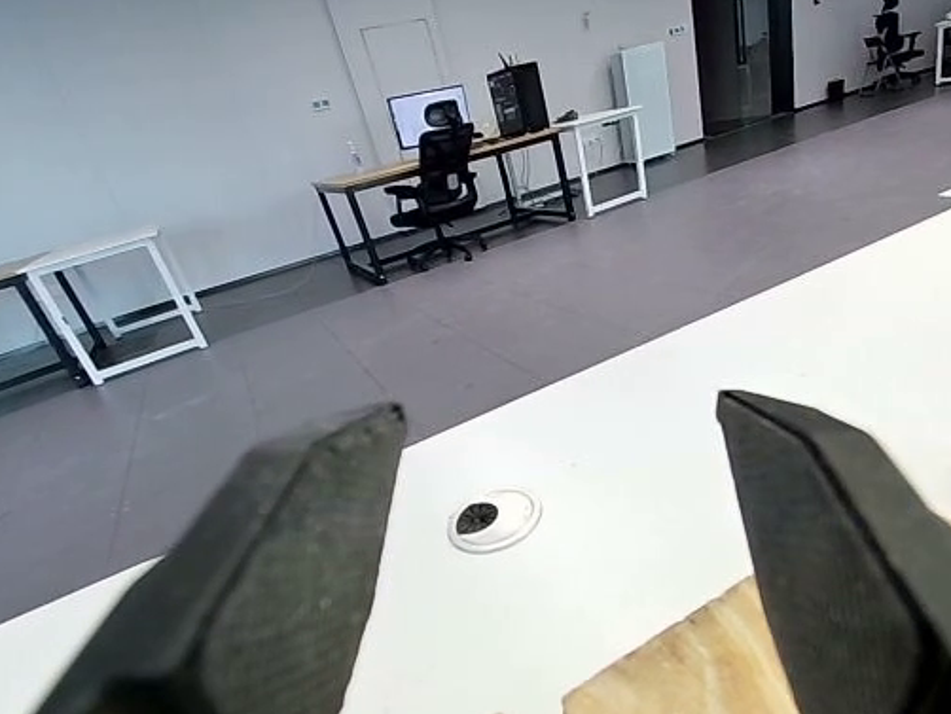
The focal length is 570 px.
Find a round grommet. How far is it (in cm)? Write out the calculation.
Position in the image: (495, 521)
Edges: (453, 543), (536, 501)
Size in the image = sqrt((536 - 453)^2 + (543 - 501)^2) = 93 px
Real size ≈ 6.1 cm
Distance from the camera = focal length * real size / size in the image = 570 * 6.1 / 93 = 37.4 cm
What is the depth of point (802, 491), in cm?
7.0
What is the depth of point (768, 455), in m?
0.079
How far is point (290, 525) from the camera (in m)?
0.063
